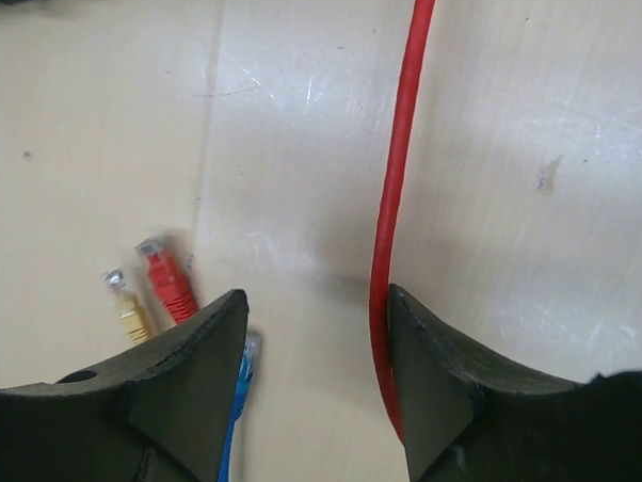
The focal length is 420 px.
Relative to the camera, the spot at (201, 369) sits at a depth of 0.10 metres.
The spot at (183, 155) and the spot at (640, 307) sit about 0.19 metres from each other.
The spot at (640, 307) is at a depth of 0.15 metres.
The depth of the spot at (263, 223) is 0.19 metres.
Relative to the camera, the spot at (401, 164) sits at a depth of 0.15 metres.
From the viewpoint of this photo, the spot at (639, 241) is 0.14 metres away.
The spot at (522, 278) lies at roughly 0.16 metres from the camera.
The range from the camera to the spot at (183, 155) is 0.19 metres.
